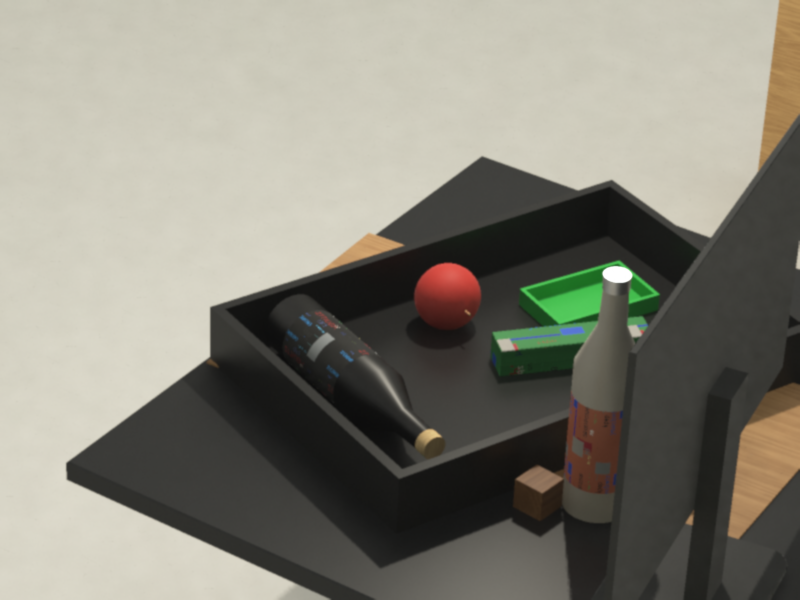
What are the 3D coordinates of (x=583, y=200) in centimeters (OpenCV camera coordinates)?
(23.4, -12.7, 358.4)

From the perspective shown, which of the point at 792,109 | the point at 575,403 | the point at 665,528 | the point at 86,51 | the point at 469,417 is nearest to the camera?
the point at 665,528

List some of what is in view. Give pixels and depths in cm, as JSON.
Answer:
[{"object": "block", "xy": [538, 492], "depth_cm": 309.9}, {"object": "bottle", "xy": [347, 371], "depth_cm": 322.6}]

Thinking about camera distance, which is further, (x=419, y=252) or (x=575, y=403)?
(x=419, y=252)

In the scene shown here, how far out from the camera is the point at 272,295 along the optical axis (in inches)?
131.98

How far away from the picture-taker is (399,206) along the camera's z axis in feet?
16.191

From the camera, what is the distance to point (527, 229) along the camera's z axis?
355.0cm

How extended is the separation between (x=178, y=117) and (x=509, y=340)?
1.940 m

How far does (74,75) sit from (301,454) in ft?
7.322

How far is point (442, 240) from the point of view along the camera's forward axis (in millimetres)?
3473

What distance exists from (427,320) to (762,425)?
1.398 feet

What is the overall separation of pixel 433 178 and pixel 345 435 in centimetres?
193.9

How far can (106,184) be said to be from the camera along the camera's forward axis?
4.958m

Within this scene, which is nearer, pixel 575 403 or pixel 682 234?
pixel 575 403

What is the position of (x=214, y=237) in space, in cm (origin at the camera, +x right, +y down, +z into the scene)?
(-31.8, -10.7, 482.1)

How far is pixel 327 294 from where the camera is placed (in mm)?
3404

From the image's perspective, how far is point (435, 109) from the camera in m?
5.240

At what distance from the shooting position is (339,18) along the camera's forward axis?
18.178 feet
